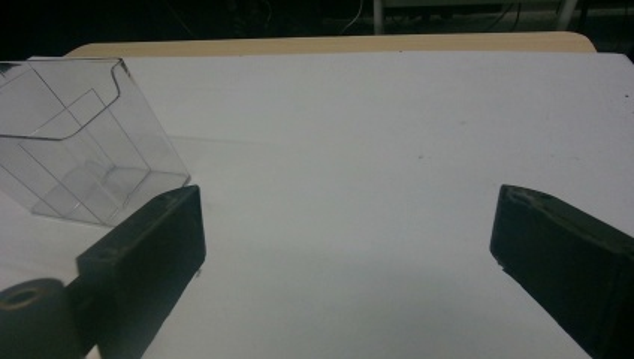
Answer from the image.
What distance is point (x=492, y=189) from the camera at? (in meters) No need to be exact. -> 0.21 meters from the camera.
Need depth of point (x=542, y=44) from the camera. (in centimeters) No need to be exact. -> 36 centimeters or so.
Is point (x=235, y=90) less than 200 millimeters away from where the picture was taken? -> no
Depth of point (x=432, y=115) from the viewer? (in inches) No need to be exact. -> The camera is 11 inches from point (x=432, y=115).
